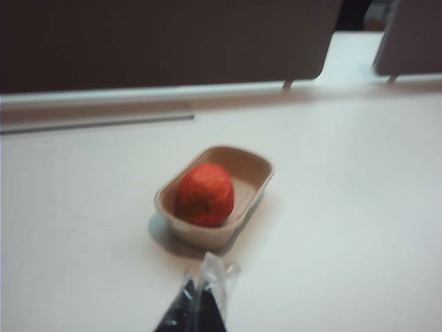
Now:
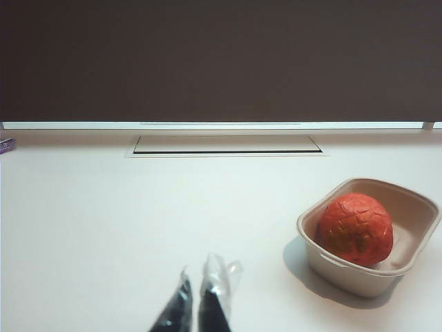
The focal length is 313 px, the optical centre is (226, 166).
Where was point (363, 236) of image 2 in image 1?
[208, 202]
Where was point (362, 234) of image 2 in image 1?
[208, 200]
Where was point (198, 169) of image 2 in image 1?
[64, 149]
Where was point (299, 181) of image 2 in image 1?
[169, 151]
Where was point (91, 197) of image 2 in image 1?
out of view
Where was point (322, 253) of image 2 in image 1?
[173, 222]
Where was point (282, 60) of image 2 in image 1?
[145, 26]
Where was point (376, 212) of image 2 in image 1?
[218, 180]
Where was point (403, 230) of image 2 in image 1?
[249, 186]
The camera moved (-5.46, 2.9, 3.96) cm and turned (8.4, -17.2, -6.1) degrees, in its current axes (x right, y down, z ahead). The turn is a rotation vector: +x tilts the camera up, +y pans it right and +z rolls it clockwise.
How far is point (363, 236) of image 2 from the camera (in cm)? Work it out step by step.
Match in image 1: (208, 202)
Lens distortion: small
With the camera's turn undone = (208, 202) rotated by (-8.4, 17.2, 6.1) degrees = (298, 254)
Shift in x = 298 - 363 = -65 px
Pixels from centre = 298 - 226 = 72 px
Depth = (focal length · move right - pixels from centre · move ahead) / shift = (313 · (-5.46) - 72 · 3.96) / (-65) = (-1708.98 - 285.12) / (-65) = -1994.1 / (-65) = 30.7 cm
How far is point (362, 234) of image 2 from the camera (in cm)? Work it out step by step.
Match in image 1: (208, 200)
Lens distortion: small
With the camera's turn undone = (208, 200) rotated by (-8.4, 17.2, 6.1) degrees = (298, 252)
Shift in x = 298 - 362 = -64 px
Pixels from centre = 298 - 226 = 72 px
Depth = (focal length · move right - pixels from centre · move ahead) / shift = (313 · (-5.46) - 72 · 3.96) / (-64) = (-1708.98 - 285.12) / (-64) = -1994.1 / (-64) = 31.2 cm
